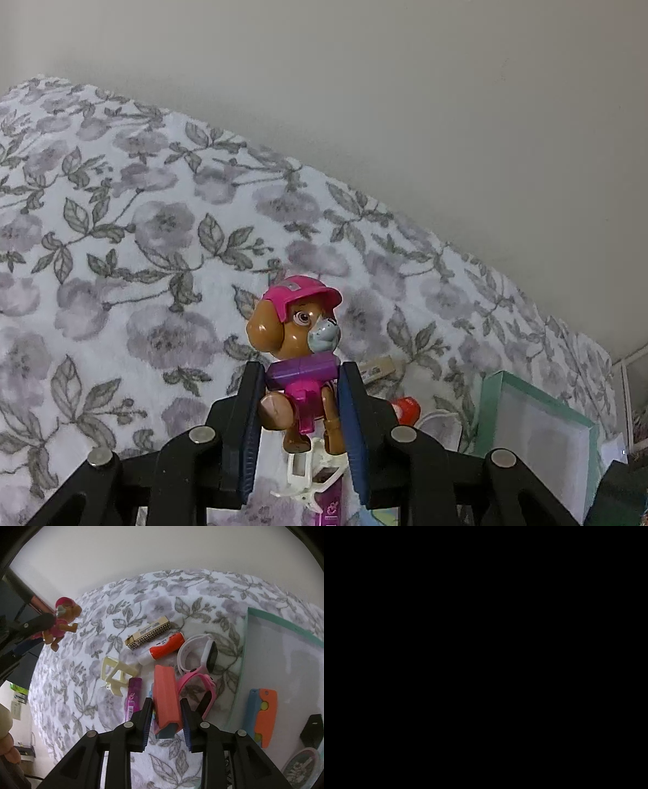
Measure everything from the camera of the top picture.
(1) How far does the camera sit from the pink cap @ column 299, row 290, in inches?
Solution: 5.3 inches
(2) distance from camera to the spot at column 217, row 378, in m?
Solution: 0.234 meters
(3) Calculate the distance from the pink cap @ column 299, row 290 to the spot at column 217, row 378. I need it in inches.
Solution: 5.7 inches
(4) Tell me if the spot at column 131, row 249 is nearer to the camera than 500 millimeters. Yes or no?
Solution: yes
